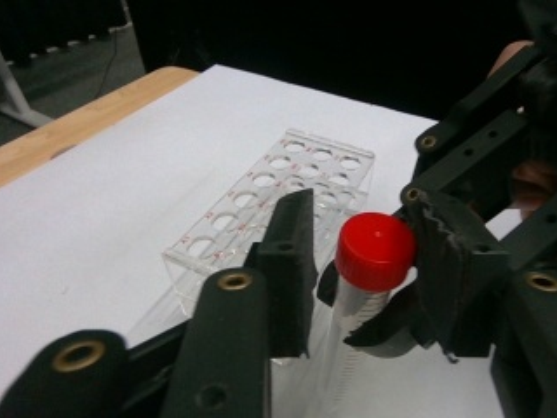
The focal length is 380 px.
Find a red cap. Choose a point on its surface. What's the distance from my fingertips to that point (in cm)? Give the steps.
Where the fingertips would meet: at (362, 234), depth ≈ 11.4 cm
Red cap: at (375, 251), depth ≈ 10.0 cm
Ahead = object depth − fingertip depth = 10.0 − 11.4 = -1.4 cm
Right of the fingertips ≈ 0.2 cm
Down from the fingertips ≈ 0.4 cm
Total distance = √(ahead² + right² + down²) = √((-1.4)² + 0.2² + 0.4²) = 1.5 cm
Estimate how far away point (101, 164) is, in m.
0.385
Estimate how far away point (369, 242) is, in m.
0.102
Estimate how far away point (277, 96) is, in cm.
51.3
